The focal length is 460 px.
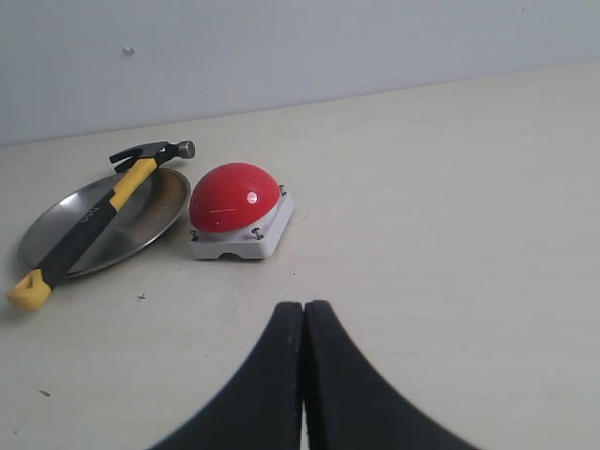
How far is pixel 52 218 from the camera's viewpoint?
1.967ft

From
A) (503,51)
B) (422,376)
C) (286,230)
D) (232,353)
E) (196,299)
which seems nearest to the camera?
(422,376)

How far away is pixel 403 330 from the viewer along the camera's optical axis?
34.1cm

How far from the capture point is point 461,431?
0.274 m

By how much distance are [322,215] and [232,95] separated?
0.350 metres

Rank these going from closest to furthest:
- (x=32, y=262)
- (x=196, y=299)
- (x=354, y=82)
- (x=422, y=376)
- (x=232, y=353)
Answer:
1. (x=422, y=376)
2. (x=232, y=353)
3. (x=196, y=299)
4. (x=32, y=262)
5. (x=354, y=82)

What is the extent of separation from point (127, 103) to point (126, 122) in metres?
0.039

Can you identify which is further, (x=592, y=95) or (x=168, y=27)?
(x=168, y=27)

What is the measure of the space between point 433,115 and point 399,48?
11.8 cm

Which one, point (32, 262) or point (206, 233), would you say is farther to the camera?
point (32, 262)

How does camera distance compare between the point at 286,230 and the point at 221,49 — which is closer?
the point at 286,230

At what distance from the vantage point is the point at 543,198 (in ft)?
1.376

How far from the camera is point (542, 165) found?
1.500 ft

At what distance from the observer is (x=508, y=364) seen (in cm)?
30.0

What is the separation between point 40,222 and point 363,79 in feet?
1.579

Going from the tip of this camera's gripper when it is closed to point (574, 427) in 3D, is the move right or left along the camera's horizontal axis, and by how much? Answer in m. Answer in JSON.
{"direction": "right", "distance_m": 0.153}

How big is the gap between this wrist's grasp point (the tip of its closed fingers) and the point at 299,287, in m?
0.285

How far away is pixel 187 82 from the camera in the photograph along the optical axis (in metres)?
0.747

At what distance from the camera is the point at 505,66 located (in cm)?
63.0

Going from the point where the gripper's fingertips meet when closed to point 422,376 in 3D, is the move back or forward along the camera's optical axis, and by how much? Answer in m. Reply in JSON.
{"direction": "forward", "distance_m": 0.188}

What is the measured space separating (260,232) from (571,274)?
254 millimetres

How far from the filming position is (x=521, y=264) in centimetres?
36.3

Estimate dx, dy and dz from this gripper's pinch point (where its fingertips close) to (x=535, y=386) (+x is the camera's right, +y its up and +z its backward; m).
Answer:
(0.143, -0.076, -0.165)

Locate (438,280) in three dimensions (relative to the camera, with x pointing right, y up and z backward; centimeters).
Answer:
(11.2, -5.9, -37.0)

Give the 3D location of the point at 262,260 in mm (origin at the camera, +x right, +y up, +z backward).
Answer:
(-34, -51, -444)

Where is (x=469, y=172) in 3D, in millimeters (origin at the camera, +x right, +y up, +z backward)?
(175, 35, -477)

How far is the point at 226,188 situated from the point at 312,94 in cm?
33.0
